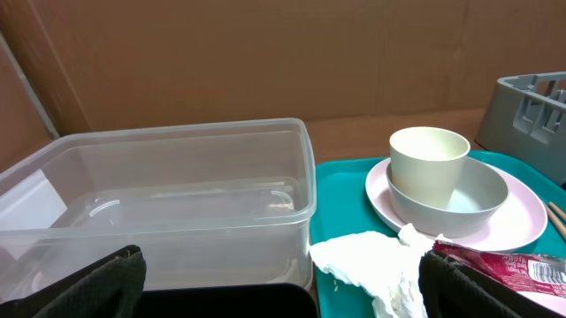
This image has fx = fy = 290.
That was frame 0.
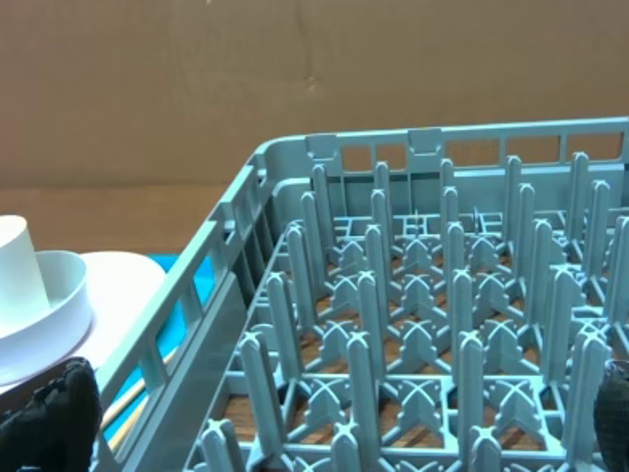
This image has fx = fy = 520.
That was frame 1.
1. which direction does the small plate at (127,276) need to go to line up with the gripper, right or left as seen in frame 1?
Right.
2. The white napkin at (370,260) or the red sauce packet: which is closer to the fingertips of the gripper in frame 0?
The white napkin.
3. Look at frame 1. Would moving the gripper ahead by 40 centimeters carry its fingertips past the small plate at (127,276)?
Yes.
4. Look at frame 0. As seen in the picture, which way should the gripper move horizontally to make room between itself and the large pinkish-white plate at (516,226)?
Left.
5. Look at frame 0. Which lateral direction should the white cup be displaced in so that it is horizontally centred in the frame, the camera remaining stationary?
Left.
